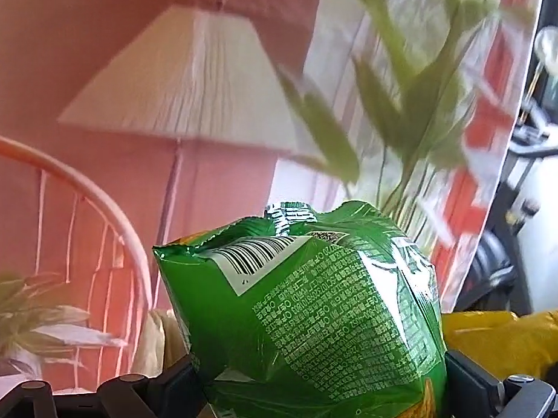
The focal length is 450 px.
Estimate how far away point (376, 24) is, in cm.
44.1
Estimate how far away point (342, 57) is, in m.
0.438
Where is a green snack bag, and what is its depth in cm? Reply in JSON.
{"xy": [311, 318], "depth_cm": 10.5}
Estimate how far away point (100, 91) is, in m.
0.328
